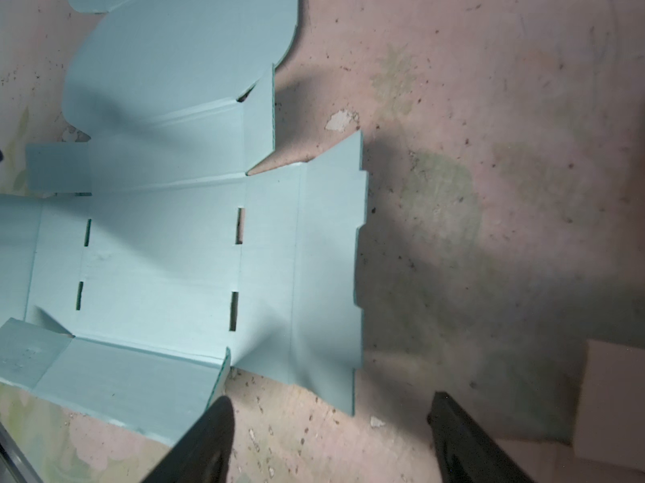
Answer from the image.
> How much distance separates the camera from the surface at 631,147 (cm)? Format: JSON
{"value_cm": 9.7}
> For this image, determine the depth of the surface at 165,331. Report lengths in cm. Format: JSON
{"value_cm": 17.0}
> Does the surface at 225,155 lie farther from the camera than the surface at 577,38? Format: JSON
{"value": true}
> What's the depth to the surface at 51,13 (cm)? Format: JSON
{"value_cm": 27.0}
